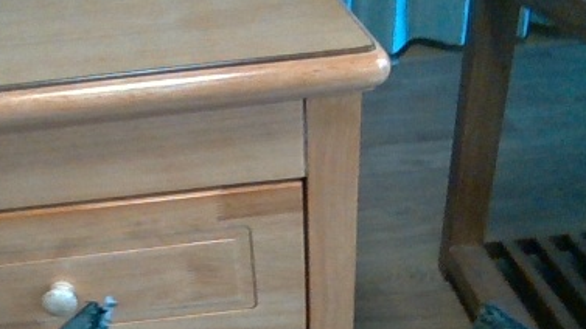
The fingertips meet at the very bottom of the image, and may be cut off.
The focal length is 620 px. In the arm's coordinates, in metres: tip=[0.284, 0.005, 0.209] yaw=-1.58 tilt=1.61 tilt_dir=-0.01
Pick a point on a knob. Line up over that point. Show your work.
Knob: pixel (61, 297)
Going straight down, the gripper lands: below the picture
Error right in the picture ≈ -0.149 m
Error up in the picture ≈ 0.278 m
Picture right, in the arm's axes = (cos(yaw), sin(yaw)) = (cos(-1.58), sin(-1.58)) = (-0.009, -1.000)
Picture up, in the arm's axes = (-sin(yaw), cos(yaw)) = (1.000, -0.009)
Move = error right · picture right + error up · picture up = -0.149 · (-0.009, -1.000) + 0.278 · (1.000, -0.009) = (0.279, 0.146) m
Target = tip + move = (0.284, 0.005) + (0.279, 0.146) = (0.563, 0.151) m
Distance to move = √(0.279² + 0.146²) = 0.315 m
Lined up before the move (within 0.02 m)? 0.315 ≥ 0.02, so no
